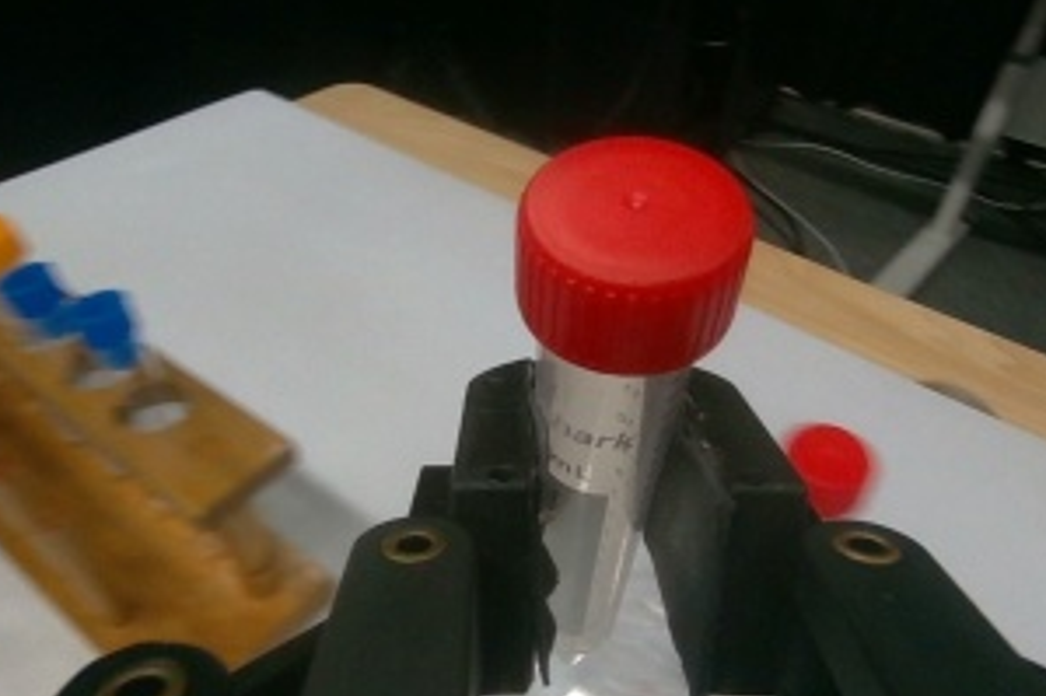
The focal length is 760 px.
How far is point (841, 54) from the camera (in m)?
1.952
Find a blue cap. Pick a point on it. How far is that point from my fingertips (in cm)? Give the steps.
Where the fingertips would meet: pixel (580, 431), depth: about 11.2 cm
Blue cap: pixel (103, 320), depth: about 21.0 cm
Ahead = object depth - fingertip depth = 21.0 - 11.2 = 9.8 cm
Right of the fingertips: about -12.5 cm
Down from the fingertips: about -2.5 cm
Total distance = sqrt(ahead^2 + right^2 + down^2) = sqrt(9.8^2 + (-12.5)^2 + (-2.5)^2) = 16.1 cm
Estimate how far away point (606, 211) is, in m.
0.060
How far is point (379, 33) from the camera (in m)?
1.492
